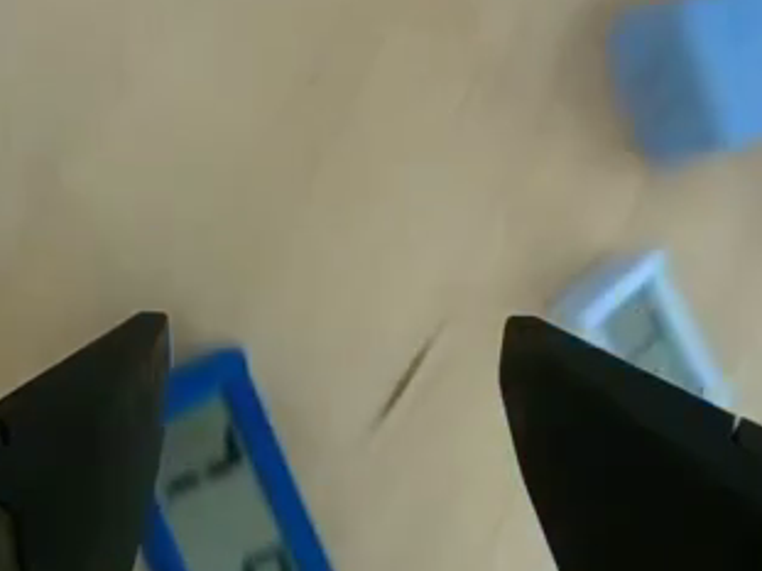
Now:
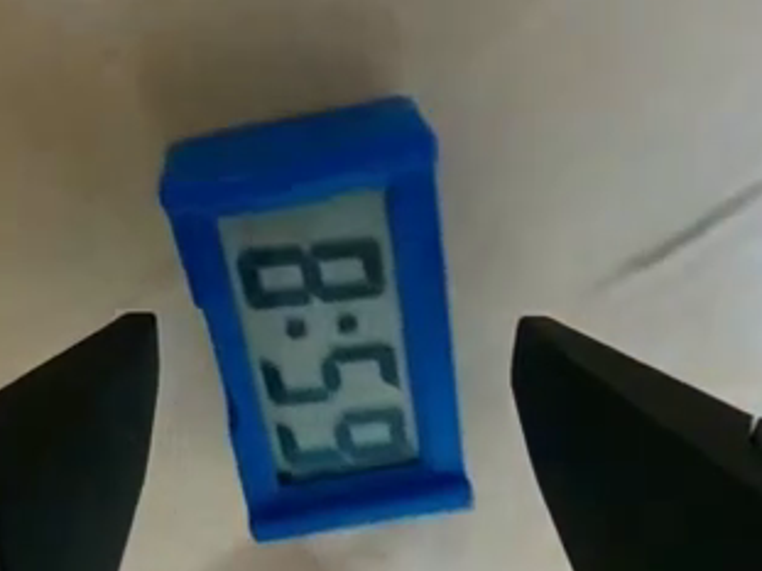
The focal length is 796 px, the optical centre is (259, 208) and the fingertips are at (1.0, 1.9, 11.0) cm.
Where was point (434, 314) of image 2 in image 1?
[278, 468]
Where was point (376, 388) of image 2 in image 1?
[259, 536]
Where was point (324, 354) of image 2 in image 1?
[219, 518]
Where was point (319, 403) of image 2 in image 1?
[227, 557]
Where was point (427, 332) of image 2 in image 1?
[277, 482]
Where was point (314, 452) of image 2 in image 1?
out of view
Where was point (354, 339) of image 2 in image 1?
[234, 502]
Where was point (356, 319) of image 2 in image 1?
[231, 488]
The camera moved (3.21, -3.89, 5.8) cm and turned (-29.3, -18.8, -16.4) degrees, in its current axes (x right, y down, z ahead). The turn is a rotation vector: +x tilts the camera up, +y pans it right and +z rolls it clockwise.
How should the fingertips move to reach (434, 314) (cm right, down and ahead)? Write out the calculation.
Same point in image 1: (278, 468)
Lens distortion: small
Without the rotation = (278, 468) rotated by (29.3, 18.8, 16.4) degrees = (530, 89)
Disparity in y = 89 - 314 = -225 px
Pixels from centre = 89 - 208 = -119 px
Depth = (focal length * move down - pixels from centre * move ahead) / disparity = (796 * (-3.89) - (-119) * 5.8) / (-225) = (-3096.44 - (-690.2)) / (-225) = -2406.24 / (-225) = 10.7 cm
Right of the camera = (x - centre x) * depth / focal length = (434 - 259) * 10.7 / 796 = 2.4 cm
Down from the camera = (y - centre y) * depth / focal length = (314 - 208) * 10.7 / 796 = 1.4 cm
Offset = (right, down, depth) - fingertips = (2.4, 1.4, 10.7) - (1.0, 1.9, 11.0) = (1.4, -0.5, -0.3) cm
Between the fingers? yes
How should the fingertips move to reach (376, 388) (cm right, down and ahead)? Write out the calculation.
Same point in image 1: (259, 536)
Lens distortion: small
Without the rotation = (259, 536) rotated by (29.3, 18.8, 16.4) degrees = (488, 143)
Disparity in y = 143 - 388 = -245 px
Pixels from centre = 143 - 208 = -65 px
Depth = (focal length * move down - pixels from centre * move ahead) / disparity = (796 * (-3.89) - (-65) * 5.8) / (-245) = (-3096.44 - (-377)) / (-245) = -2719.44 / (-245) = 11.1 cm
Right of the camera = (x - centre x) * depth / focal length = (376 - 259) * 11.1 / 796 = 1.6 cm
Down from the camera = (y - centre y) * depth / focal length = (388 - 208) * 11.1 / 796 = 2.5 cm
Offset = (right, down, depth) - fingertips = (1.6, 2.5, 11.1) - (1.0, 1.9, 11.0) = (0.6, 0.6, 0.1) cm
Between the fingers? yes
